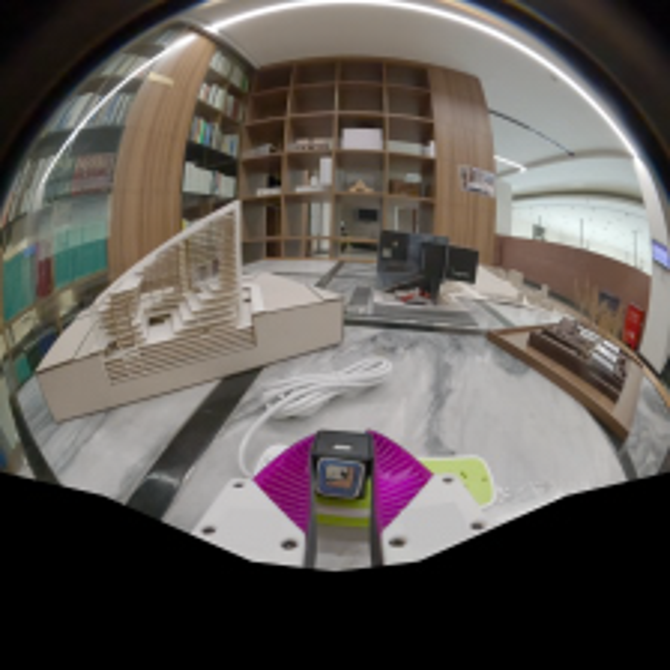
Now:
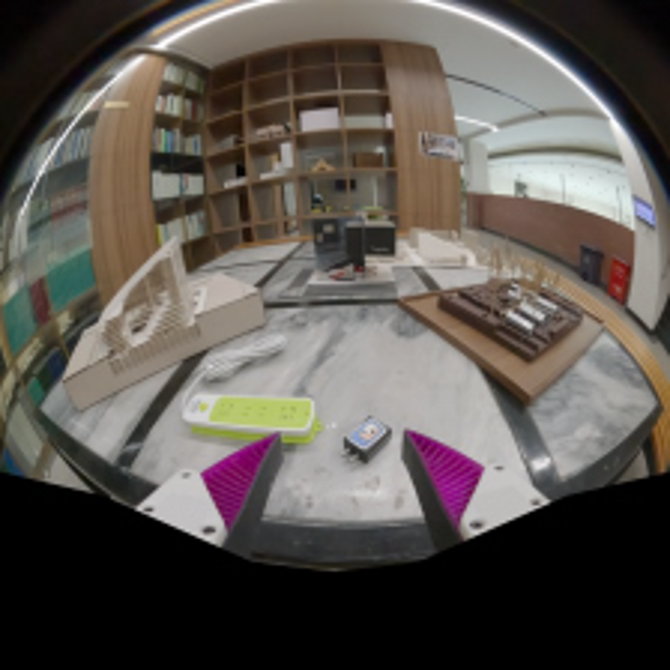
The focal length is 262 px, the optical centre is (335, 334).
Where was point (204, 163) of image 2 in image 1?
[239, 165]
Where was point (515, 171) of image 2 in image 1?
[536, 214]
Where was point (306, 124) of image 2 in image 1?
[348, 141]
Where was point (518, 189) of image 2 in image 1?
[537, 233]
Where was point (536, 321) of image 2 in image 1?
[613, 363]
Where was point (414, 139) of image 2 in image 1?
[454, 171]
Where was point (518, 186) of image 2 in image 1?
[537, 230]
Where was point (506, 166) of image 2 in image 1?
[528, 208]
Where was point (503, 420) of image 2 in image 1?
[615, 456]
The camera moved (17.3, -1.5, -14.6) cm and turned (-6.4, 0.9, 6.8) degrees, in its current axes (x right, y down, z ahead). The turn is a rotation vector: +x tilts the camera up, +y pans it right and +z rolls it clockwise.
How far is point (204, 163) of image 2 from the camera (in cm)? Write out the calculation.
Match in image 1: (239, 165)
Lens distortion: too large to triangulate
Depth ≈ 238.1 cm
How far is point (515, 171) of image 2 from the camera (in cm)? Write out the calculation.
Match in image 1: (536, 214)
Lens distortion: too large to triangulate
Depth ≈ 466.0 cm
